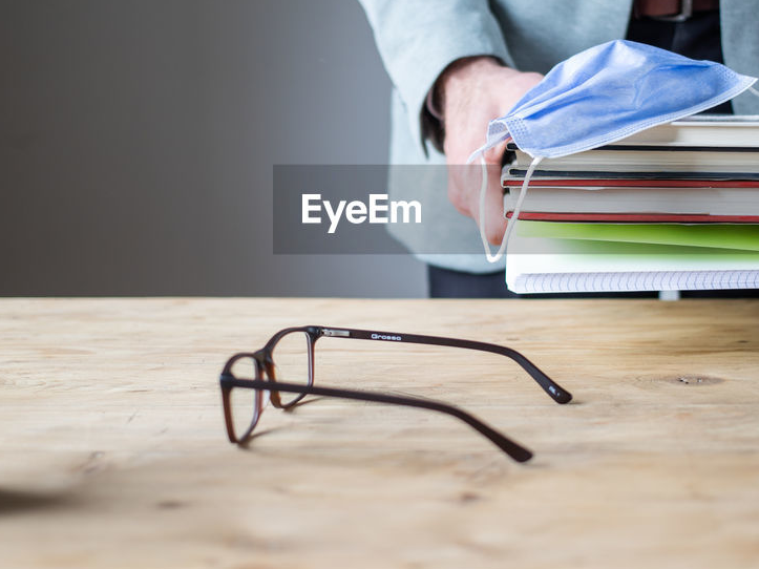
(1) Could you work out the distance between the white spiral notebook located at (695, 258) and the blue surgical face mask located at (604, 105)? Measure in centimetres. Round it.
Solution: About 10 centimeters, straight-line.
